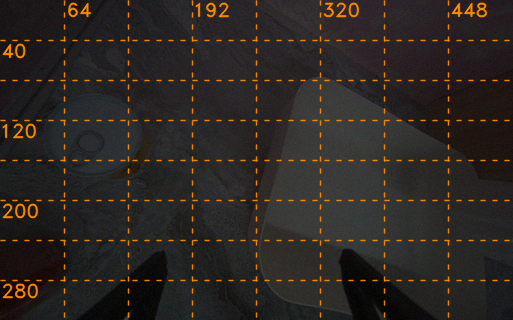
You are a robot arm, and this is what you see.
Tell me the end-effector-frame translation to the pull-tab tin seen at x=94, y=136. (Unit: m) 0.150 m left; 0.029 m up; 0.096 m forward
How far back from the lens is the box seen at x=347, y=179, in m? 0.315 m
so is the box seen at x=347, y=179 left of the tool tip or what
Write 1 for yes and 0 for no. 0
